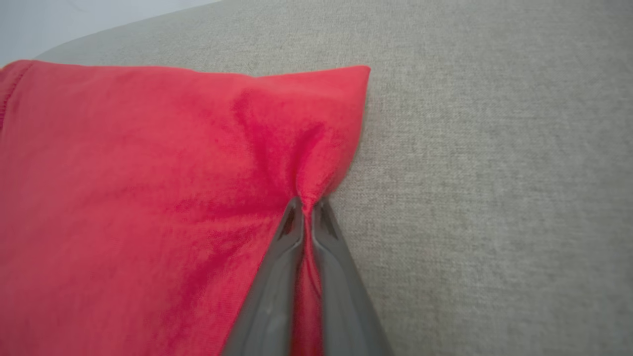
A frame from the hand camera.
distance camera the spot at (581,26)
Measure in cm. 12.2 cm
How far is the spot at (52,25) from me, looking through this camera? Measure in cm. 54.1 cm
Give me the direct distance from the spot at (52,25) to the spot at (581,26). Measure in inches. 37.3 in
